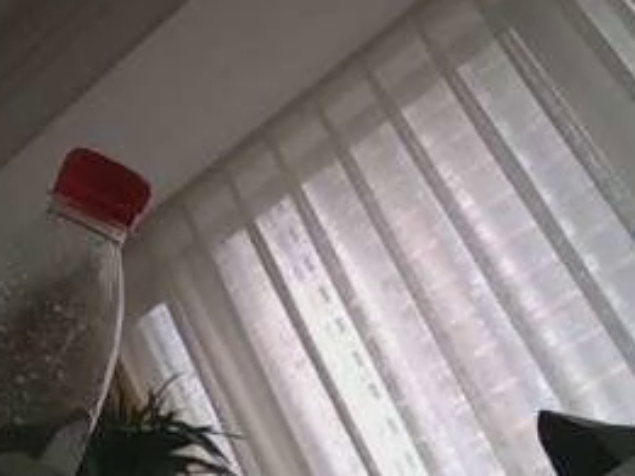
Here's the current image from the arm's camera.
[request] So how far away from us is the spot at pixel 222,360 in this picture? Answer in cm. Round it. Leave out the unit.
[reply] 287
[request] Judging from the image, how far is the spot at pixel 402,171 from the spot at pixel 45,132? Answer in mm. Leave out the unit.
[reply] 997
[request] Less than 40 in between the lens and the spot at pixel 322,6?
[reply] nope
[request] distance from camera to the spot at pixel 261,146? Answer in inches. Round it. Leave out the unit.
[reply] 114
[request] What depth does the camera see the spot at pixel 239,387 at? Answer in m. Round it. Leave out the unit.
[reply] 2.83
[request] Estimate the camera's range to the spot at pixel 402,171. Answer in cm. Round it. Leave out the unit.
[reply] 266
